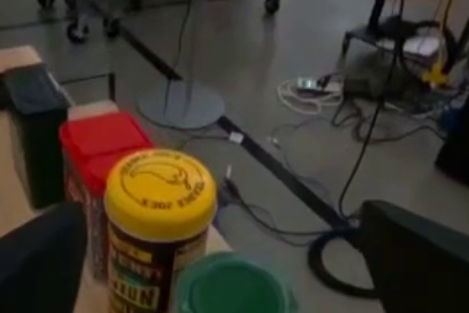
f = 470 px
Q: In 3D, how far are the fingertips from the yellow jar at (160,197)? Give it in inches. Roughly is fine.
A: 4 in
